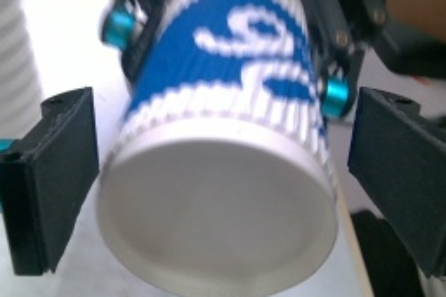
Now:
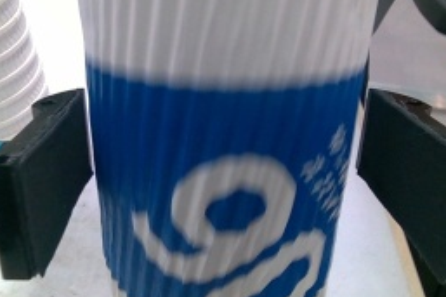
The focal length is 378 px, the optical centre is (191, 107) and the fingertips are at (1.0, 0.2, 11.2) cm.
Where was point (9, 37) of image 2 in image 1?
[11, 56]
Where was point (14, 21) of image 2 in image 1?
[17, 43]
